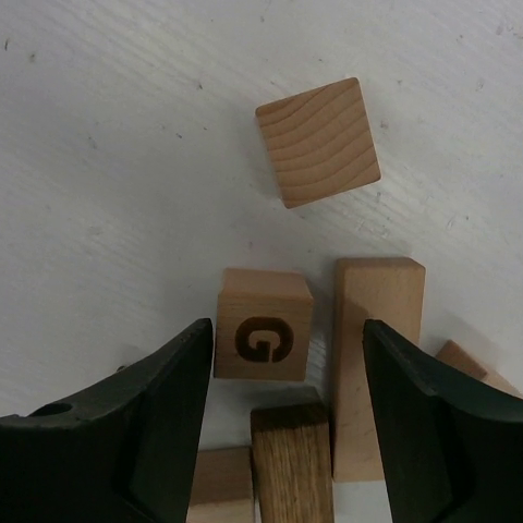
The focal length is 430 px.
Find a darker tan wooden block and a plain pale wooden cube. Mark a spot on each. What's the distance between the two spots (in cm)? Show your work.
Darker tan wooden block: pixel (293, 458), depth ≈ 15.7 cm
Plain pale wooden cube: pixel (317, 142), depth ≈ 13.1 cm
Gap across the image ≈ 10.9 cm
Depth gap = 15.7 - 13.1 = 2.6 cm
Straight-line distance = √(gap across the image² + depth gap²) = √(10.9² + 2.6²) = 11.2 cm
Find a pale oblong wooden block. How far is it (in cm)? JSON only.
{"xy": [353, 381], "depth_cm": 15.4}
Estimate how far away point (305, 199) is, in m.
0.134
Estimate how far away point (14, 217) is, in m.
0.133
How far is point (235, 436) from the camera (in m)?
0.173
